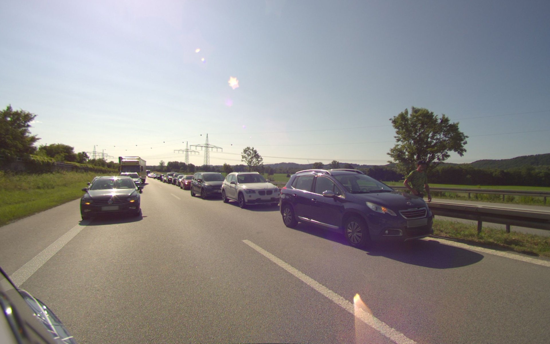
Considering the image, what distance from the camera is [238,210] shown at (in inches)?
468

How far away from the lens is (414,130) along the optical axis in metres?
29.6

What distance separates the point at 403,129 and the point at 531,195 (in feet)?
43.4

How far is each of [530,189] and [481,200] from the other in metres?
4.05

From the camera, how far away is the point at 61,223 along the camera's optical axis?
9177 millimetres

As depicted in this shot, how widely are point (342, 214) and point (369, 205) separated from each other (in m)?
0.75

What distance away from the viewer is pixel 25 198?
58.4 feet

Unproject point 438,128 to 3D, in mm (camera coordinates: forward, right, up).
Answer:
(26418, 15513, 3816)

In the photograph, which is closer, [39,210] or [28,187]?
[39,210]

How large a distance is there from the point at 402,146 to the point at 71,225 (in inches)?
1089

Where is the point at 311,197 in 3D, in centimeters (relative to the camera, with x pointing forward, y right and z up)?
(688, 99, -62)

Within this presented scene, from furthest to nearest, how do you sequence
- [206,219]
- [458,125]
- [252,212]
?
[458,125], [252,212], [206,219]

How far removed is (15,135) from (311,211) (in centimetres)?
3065

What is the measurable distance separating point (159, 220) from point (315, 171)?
5.45 metres

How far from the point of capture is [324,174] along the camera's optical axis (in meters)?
6.66

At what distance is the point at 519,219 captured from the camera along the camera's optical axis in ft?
18.1

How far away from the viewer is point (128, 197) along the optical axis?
973cm

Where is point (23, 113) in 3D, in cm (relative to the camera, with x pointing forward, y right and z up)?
(2593, -2241, 509)

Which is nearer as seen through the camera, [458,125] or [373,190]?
[373,190]

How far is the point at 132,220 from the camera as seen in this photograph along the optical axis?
956cm

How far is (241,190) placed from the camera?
1238 centimetres

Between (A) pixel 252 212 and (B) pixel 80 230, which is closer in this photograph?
(B) pixel 80 230

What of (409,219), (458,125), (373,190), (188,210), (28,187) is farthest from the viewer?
(458,125)
